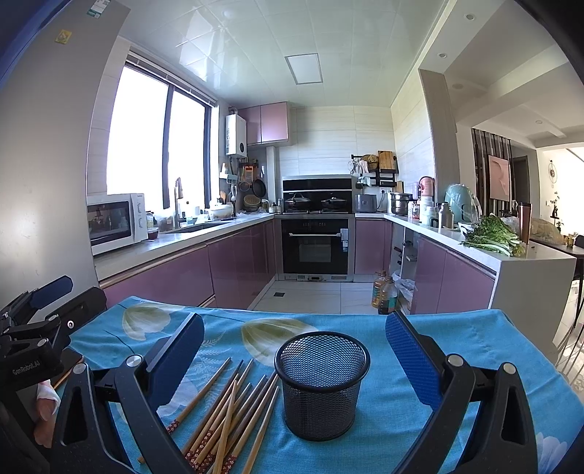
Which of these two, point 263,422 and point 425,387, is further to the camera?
point 263,422

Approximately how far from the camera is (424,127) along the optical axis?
151.7 centimetres

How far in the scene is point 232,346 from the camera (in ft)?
1.161

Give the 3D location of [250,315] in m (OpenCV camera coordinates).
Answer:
(-0.086, 0.125, 0.431)

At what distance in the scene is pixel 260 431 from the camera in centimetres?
18.7

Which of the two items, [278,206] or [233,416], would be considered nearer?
[233,416]

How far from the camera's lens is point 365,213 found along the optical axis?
237.8cm

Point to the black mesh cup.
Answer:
[321,387]

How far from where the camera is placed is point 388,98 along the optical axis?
7.143 feet

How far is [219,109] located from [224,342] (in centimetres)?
266.9

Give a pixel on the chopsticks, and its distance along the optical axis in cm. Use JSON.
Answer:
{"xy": [223, 411], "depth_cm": 21.2}

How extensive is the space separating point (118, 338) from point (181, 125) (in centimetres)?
217.9

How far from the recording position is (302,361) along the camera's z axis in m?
0.215

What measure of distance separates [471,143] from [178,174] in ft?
12.679

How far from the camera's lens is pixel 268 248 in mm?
2496

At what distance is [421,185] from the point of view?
1.629m

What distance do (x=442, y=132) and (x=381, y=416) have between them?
2041 millimetres

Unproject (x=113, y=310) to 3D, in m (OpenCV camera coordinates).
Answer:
(-0.459, 0.148, 0.422)

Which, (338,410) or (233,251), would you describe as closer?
(338,410)
